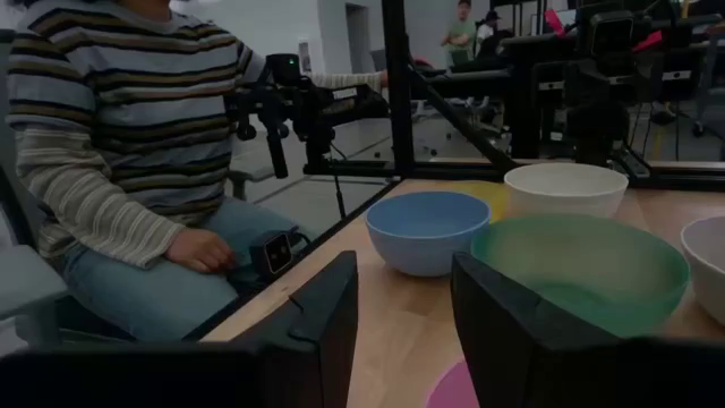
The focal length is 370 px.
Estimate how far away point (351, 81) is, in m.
0.994
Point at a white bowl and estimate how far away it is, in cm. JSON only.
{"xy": [572, 179], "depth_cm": 54.6}
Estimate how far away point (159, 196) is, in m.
0.650
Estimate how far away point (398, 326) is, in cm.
35.5
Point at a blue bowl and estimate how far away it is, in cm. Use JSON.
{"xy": [424, 224], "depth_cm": 51.0}
